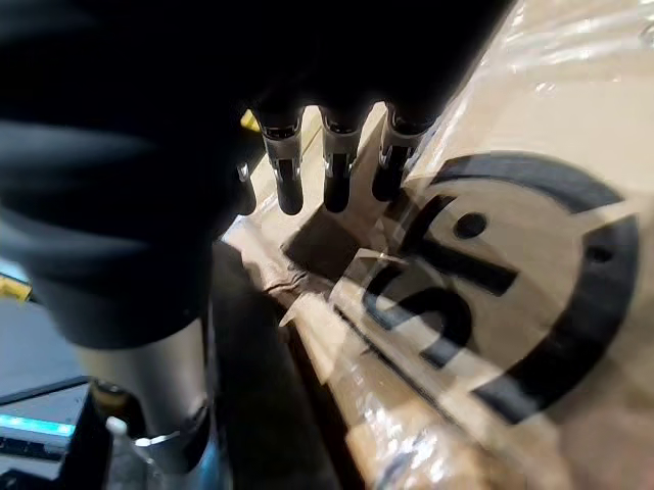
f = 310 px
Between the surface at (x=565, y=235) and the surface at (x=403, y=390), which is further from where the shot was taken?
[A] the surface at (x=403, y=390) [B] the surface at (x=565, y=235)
A

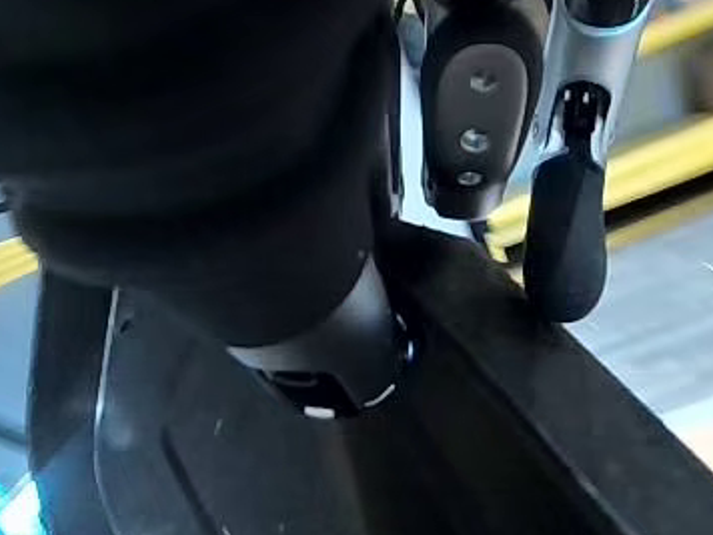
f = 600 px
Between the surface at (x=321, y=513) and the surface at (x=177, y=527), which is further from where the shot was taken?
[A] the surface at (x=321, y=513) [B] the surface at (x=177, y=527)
B

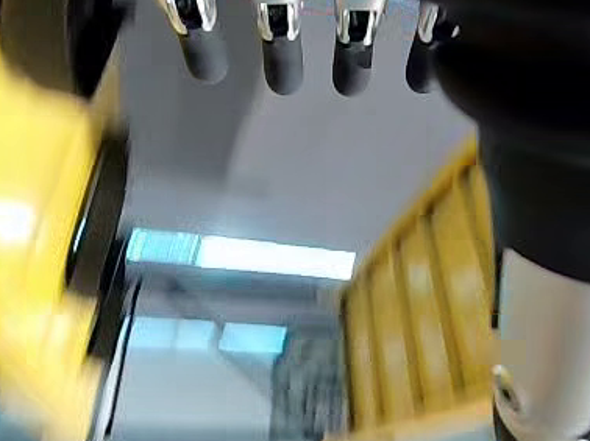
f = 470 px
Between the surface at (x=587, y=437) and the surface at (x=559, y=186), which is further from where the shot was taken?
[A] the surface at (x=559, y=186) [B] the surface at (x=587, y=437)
B

